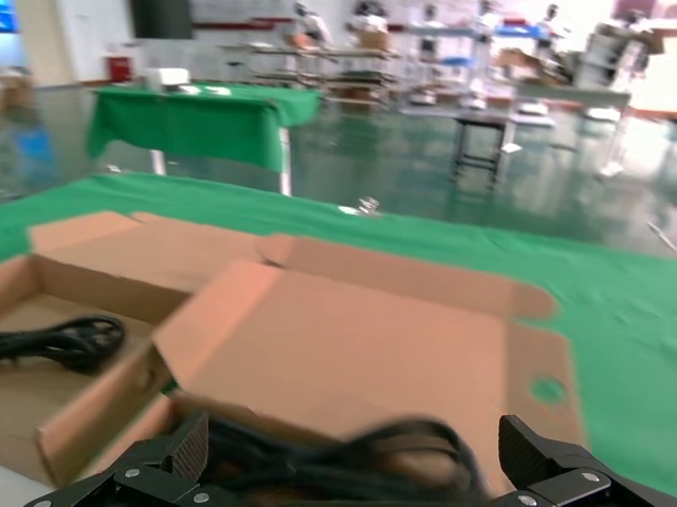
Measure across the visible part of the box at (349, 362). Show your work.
True size ≈ 31.8 cm
Edge pixels: (160, 352), (571, 374)
Size in pixels = √((571 − 160)² + (374 − 352)²) = 412 px
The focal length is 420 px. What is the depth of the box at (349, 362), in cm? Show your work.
Depth = focal length × true size ÷ size in pixels = 420 × 31.8 ÷ 412 = 32.4 cm
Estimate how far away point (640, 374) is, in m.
0.398
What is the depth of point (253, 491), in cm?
26.8
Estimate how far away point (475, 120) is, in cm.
296.2
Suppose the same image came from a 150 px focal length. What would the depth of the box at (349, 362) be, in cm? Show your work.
Depth = focal length × true size ÷ size in pixels = 150 × 31.8 ÷ 412 = 11.6 cm
